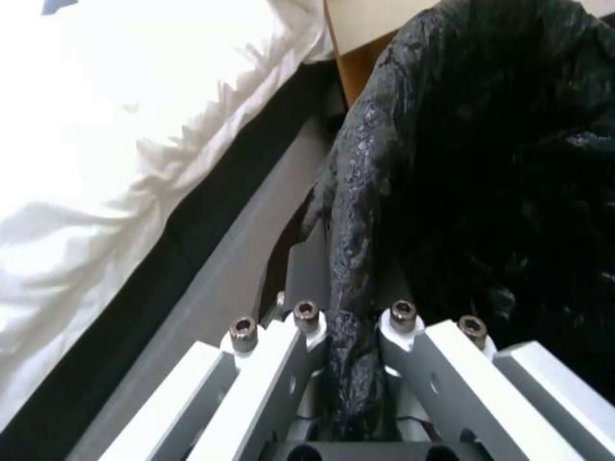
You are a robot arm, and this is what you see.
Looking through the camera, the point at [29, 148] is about 0.35 meters away.
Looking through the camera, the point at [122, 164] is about 0.43 meters away.
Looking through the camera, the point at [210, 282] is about 0.59 meters away.
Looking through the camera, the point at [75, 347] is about 0.40 meters away.
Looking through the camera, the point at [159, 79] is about 0.50 meters away.
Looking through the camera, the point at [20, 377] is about 0.34 meters away.
